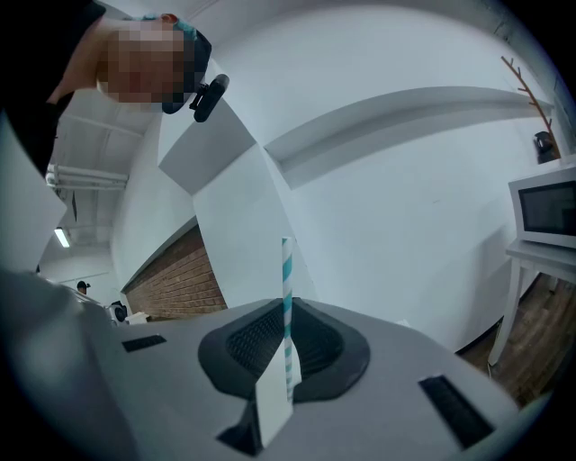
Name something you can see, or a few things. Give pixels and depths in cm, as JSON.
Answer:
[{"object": "straw", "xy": [286, 279], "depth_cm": 10.4}]

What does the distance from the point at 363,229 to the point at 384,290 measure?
0.28 m

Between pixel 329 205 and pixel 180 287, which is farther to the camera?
pixel 180 287

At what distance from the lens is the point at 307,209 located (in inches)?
22.20

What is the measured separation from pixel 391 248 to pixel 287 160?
579 millimetres

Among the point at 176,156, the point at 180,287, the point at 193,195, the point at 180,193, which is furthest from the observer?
the point at 180,287

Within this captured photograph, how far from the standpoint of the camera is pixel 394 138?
43.4 cm

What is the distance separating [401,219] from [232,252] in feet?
2.19

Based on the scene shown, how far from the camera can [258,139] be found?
445mm

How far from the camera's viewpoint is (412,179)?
424mm

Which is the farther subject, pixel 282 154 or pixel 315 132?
pixel 282 154

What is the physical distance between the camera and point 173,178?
475mm

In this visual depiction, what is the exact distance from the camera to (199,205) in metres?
0.54

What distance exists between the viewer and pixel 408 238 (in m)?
0.44

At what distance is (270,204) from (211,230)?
295mm

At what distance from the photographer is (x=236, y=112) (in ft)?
1.15

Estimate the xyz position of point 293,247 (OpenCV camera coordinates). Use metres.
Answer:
(0.013, 0.055, 0.401)

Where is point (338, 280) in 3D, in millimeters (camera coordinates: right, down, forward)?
(205, 216, 530)
